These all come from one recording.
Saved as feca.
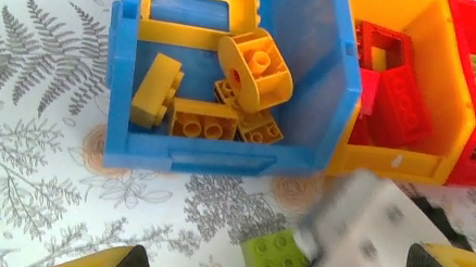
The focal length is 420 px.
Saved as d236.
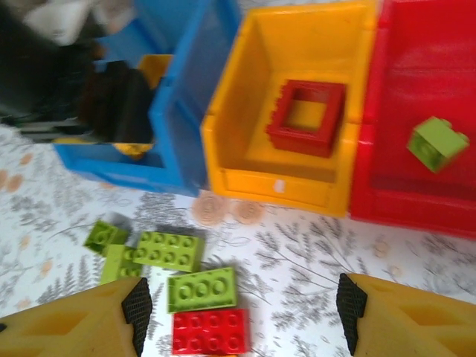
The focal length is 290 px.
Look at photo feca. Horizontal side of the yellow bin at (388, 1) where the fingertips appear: left
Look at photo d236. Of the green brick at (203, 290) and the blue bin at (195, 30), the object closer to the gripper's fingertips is the green brick.
